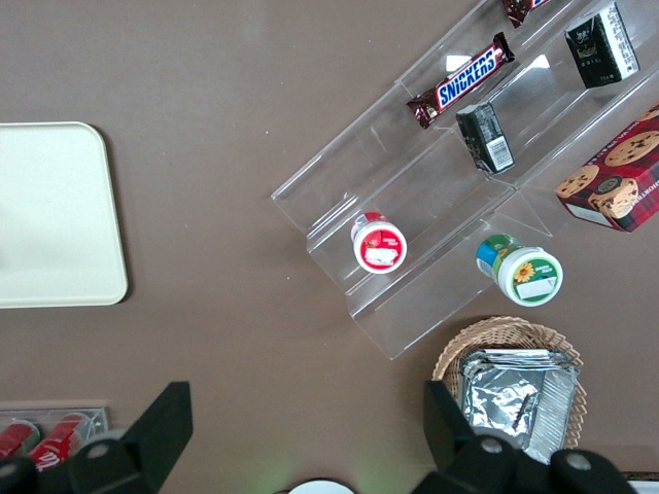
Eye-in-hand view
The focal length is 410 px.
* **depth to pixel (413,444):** 68.7 cm.
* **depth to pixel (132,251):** 59.2 cm.
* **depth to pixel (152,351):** 63.6 cm.
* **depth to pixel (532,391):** 60.7 cm.
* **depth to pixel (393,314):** 58.3 cm.
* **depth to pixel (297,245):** 59.5 cm.
